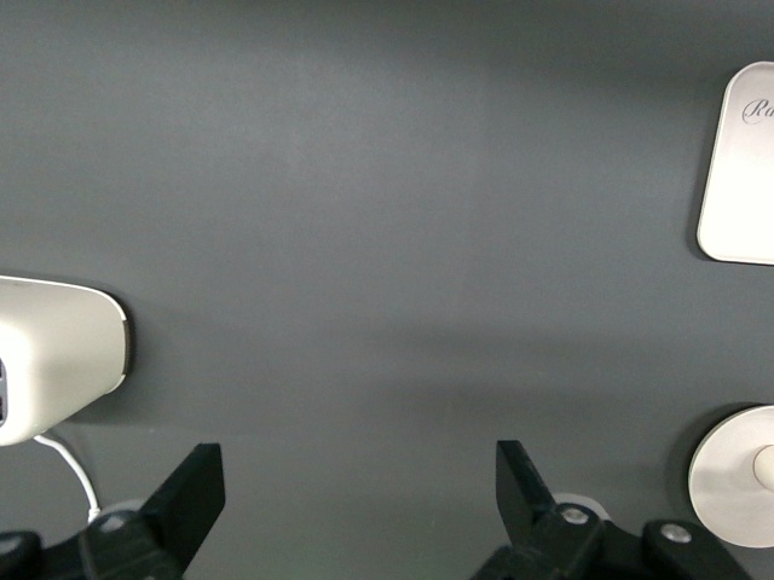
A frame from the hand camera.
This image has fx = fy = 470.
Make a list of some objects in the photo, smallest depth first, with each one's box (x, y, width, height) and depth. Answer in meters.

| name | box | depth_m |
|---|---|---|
| white rounded plastic device | [0, 277, 129, 169] | 0.448 |
| white round lid | [689, 406, 85, 143] | 0.608 |

